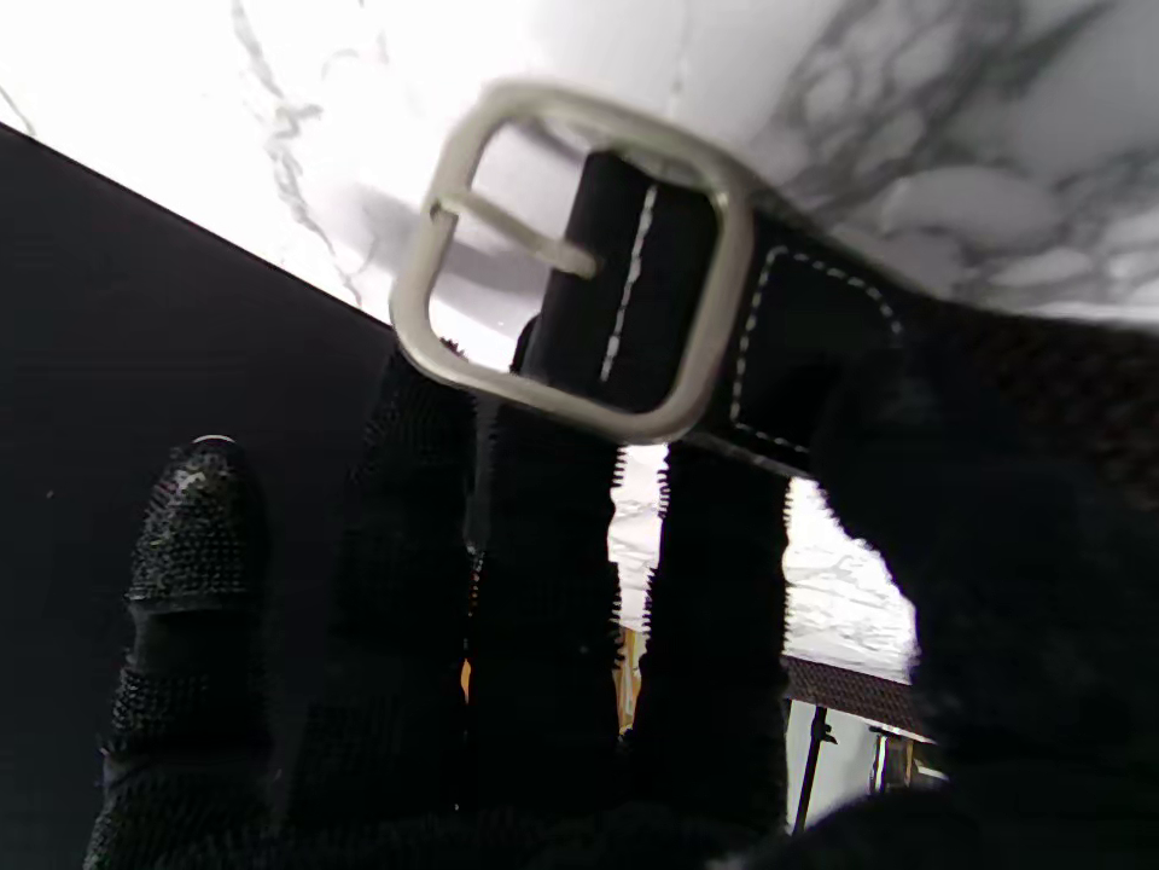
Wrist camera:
how wide the metal buckle is?
Answer:
4.5cm.
i need the depth for the belt
Answer:
8.9cm.
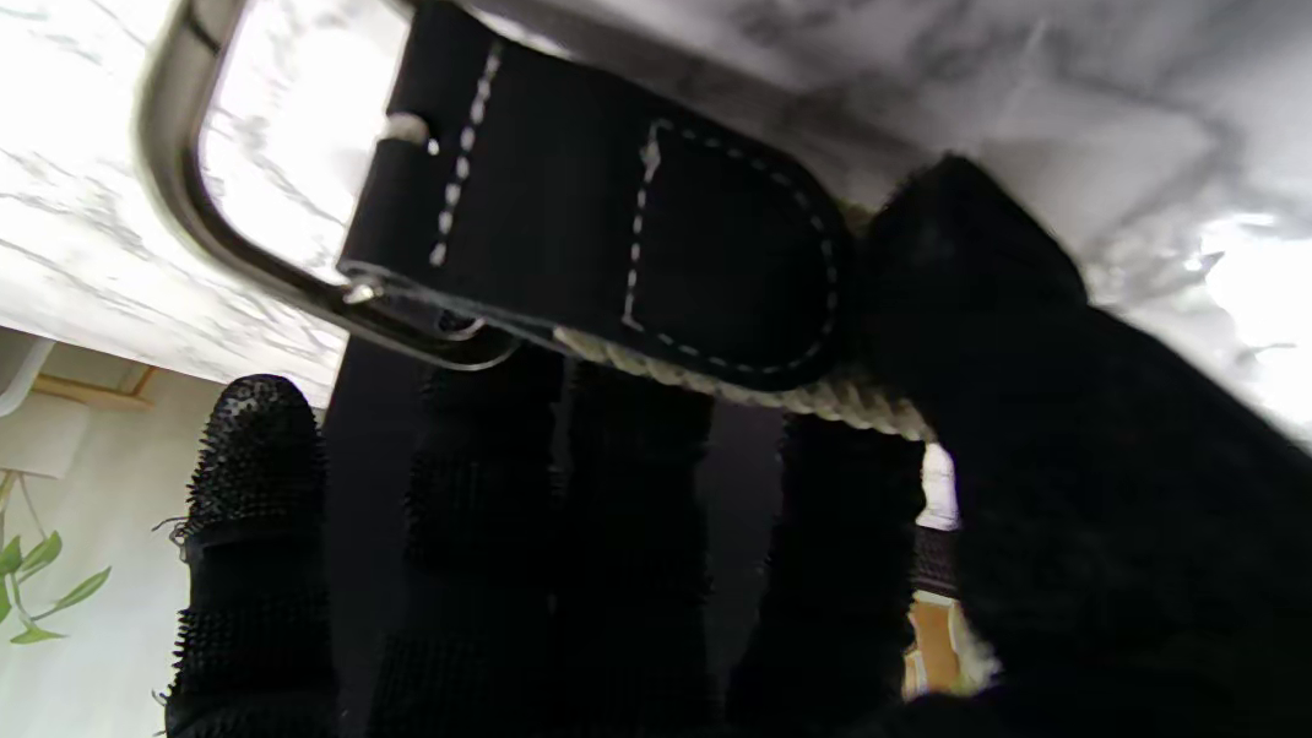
i need the depth for the strap
Answer:
7.6cm.
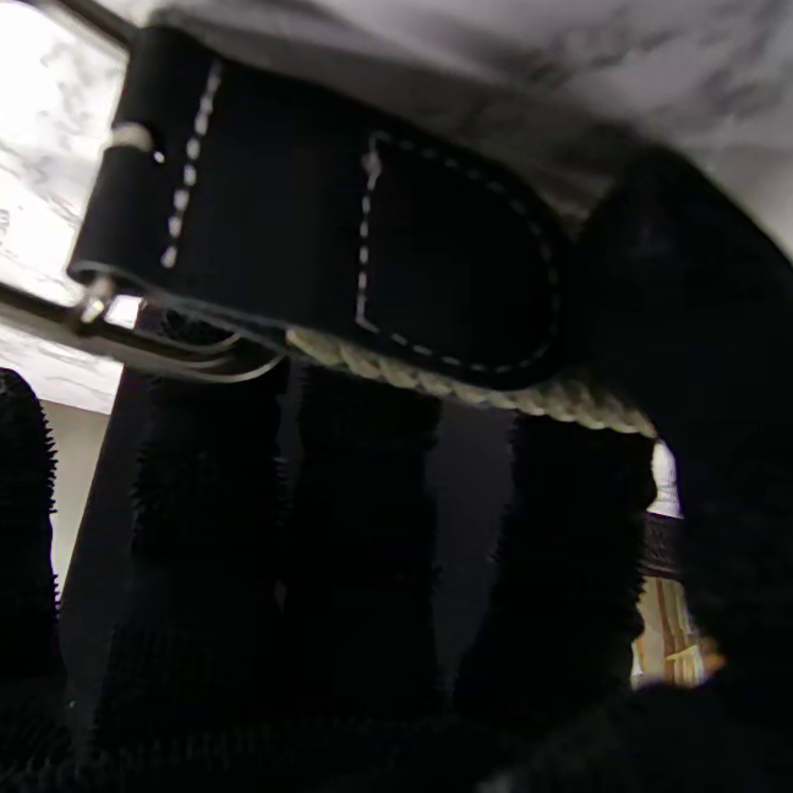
i need the depth for the strap at (302, 215)
Answer:
7.5cm.
